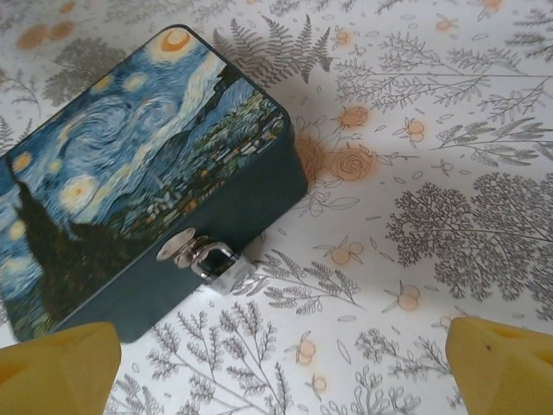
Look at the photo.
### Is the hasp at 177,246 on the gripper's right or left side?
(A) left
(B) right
(A) left

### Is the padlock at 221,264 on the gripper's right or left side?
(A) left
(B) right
(A) left

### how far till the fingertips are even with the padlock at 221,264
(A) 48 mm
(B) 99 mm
(B) 99 mm

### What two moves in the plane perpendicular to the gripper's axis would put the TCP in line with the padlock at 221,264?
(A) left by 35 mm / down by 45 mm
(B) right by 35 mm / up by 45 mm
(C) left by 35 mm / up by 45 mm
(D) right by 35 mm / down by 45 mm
(A) left by 35 mm / down by 45 mm

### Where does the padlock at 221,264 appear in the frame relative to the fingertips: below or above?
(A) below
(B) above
(B) above

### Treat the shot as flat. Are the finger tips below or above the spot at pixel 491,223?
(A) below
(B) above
(A) below

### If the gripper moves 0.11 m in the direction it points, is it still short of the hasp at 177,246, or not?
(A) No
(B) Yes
(A) No

